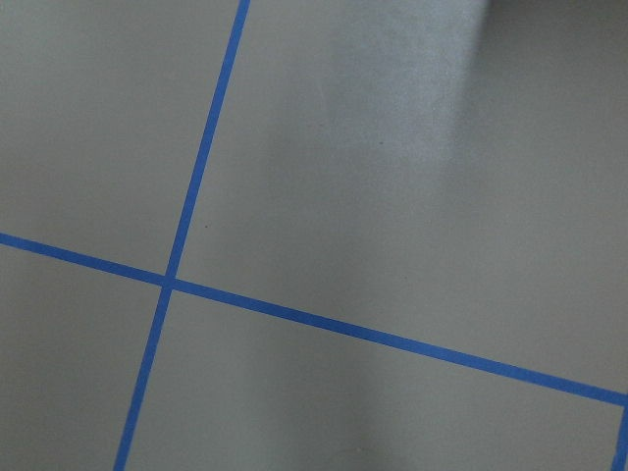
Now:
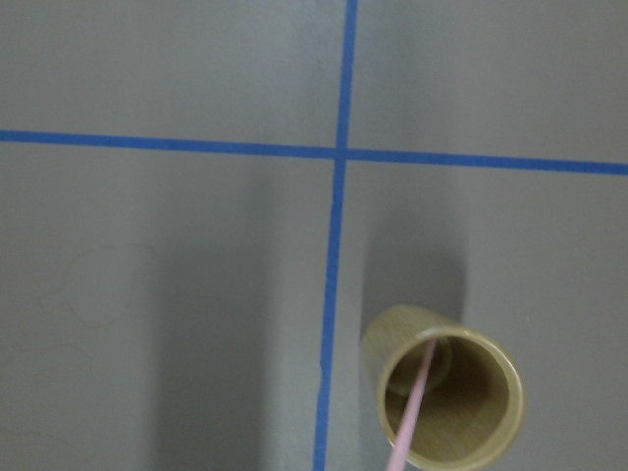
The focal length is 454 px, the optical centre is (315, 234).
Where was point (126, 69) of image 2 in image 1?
[412, 266]
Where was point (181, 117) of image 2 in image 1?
[463, 328]
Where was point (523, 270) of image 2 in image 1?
out of view
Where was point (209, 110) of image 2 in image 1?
[495, 327]
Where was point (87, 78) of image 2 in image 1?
[371, 268]
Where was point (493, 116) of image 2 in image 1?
out of view
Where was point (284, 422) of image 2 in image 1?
out of view
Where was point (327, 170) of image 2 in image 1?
[614, 417]
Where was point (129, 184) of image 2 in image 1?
[399, 388]
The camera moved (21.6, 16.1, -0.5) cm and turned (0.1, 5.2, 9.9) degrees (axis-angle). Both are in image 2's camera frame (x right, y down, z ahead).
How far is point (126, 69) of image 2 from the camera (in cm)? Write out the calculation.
Match in image 1: (412, 266)
Lens distortion: small
Corrected for the turn = (412, 266) rotated by (-0.1, -5.2, -9.9) degrees = (374, 253)
Disparity in x = 374 - 126 = 248 px
Pixels from centre = 374 - 315 = 59 px
Depth = (focal length · move right - pixels from centre · move ahead) / disparity = (454 · 21.6 - 59 · (-0.5)) / 248 = (9806.4 - (-29.5)) / 248 = 9835.9 / 248 = 39.7 cm
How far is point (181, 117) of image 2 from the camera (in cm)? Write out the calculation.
Match in image 1: (463, 328)
Lens distortion: small
Corrected for the turn = (463, 328) rotated by (-0.1, -5.2, -9.9) degrees = (432, 304)
Disparity in x = 432 - 181 = 251 px
Pixels from centre = 432 - 315 = 117 px
Depth = (focal length · move right - pixels from centre · move ahead) / disparity = (454 · 21.6 - 117 · (-0.5)) / 251 = (9806.4 - (-58.5)) / 251 = 9864.9 / 251 = 39.3 cm
